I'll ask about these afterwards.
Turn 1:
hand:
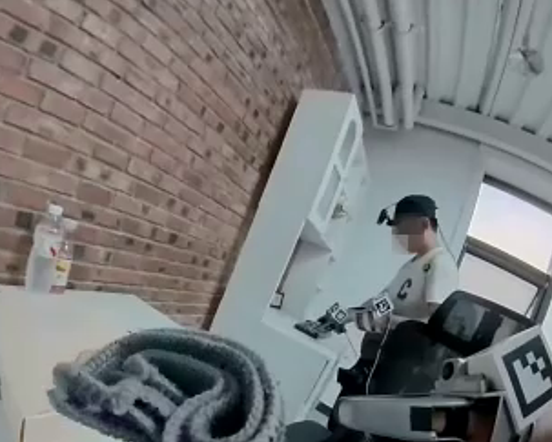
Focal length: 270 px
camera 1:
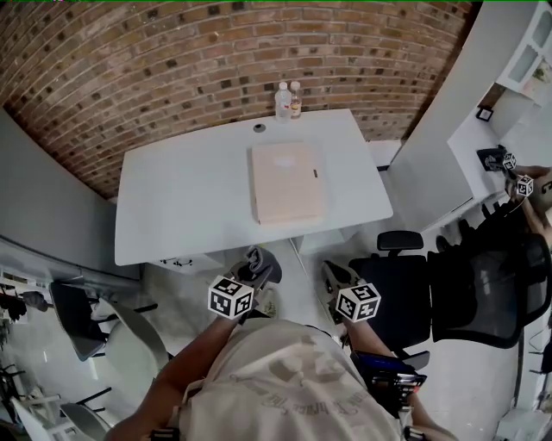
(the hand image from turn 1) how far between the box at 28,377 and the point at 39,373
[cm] My estimate is 1.5 cm.
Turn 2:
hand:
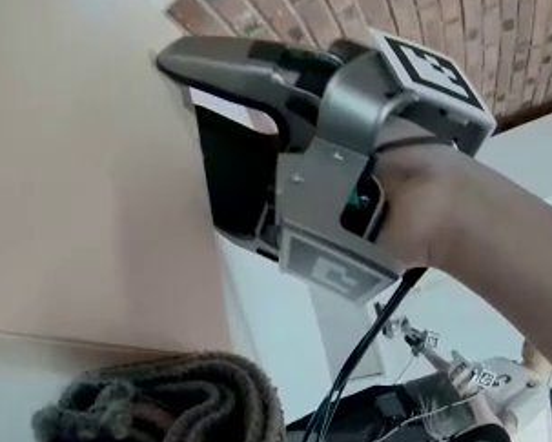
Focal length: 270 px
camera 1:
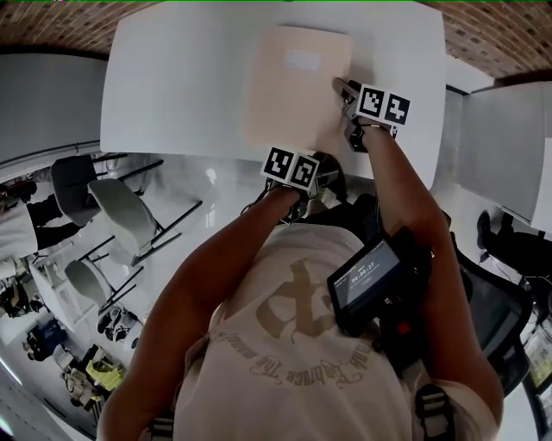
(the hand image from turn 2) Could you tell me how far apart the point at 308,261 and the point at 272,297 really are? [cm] 18.4 cm or so.
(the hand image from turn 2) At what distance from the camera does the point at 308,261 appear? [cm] Around 13.4 cm.
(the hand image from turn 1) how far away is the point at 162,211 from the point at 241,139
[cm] They're about 51.0 cm apart.
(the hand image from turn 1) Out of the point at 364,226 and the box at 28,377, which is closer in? The box at 28,377 is nearer.
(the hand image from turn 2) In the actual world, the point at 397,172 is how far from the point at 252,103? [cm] Around 8.4 cm.
